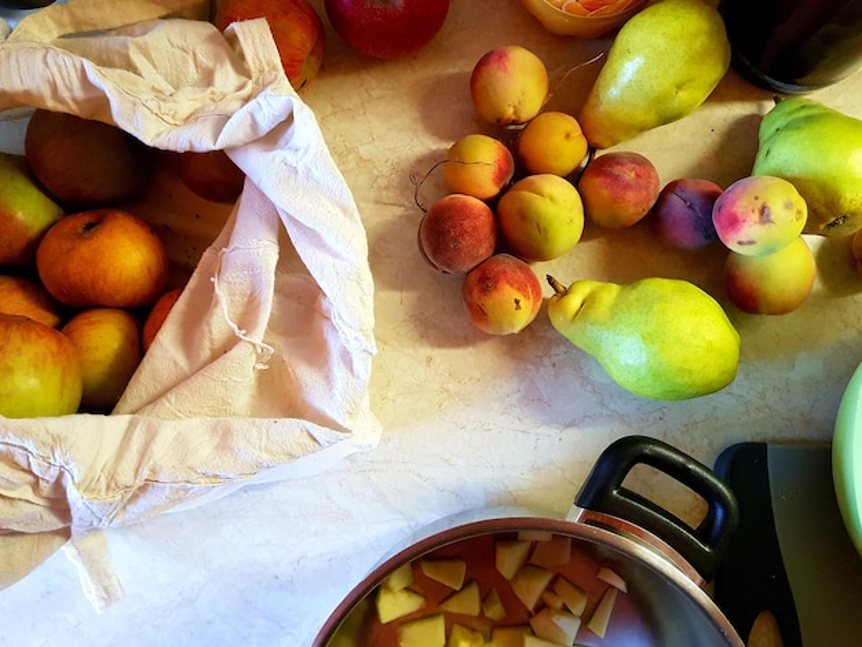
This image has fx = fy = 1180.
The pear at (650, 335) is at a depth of 63.7 centimetres.
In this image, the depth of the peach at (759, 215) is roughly 62.9 centimetres.
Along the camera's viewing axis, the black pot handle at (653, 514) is 60.4 centimetres out.
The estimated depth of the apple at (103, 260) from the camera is 61.9 centimetres.
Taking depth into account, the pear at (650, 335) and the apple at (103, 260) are 29.4 centimetres apart.
